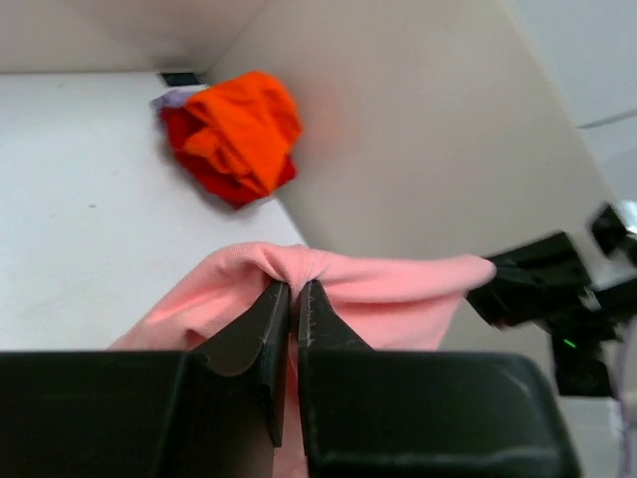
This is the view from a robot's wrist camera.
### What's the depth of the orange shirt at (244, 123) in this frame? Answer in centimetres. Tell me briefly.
In camera coordinates, the orange shirt at (244, 123) has a depth of 70.1 cm.

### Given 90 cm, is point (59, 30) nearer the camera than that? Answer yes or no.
Yes

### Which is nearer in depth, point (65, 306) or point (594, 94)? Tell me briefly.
Of point (65, 306) and point (594, 94), the shallower in depth is point (65, 306).

